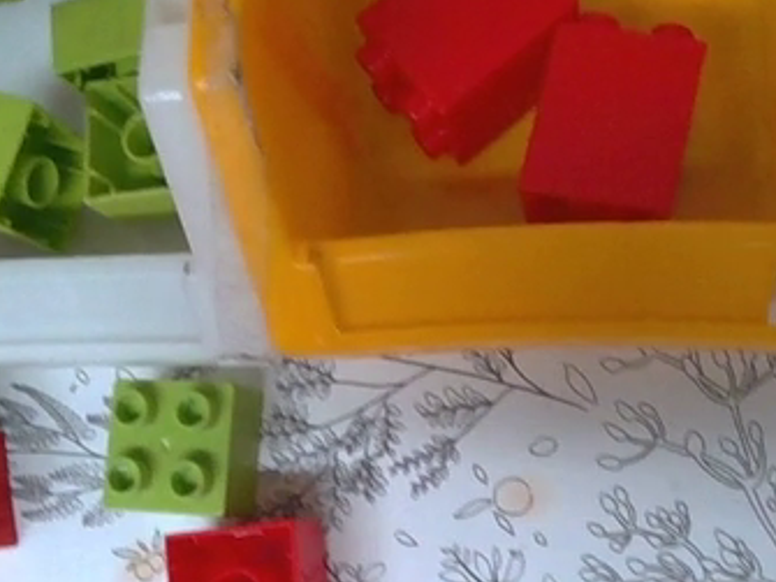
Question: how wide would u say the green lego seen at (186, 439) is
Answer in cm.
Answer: The green lego seen at (186, 439): about 3.5 cm.

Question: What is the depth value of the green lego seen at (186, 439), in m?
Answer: Somewhere near 0.214 m.

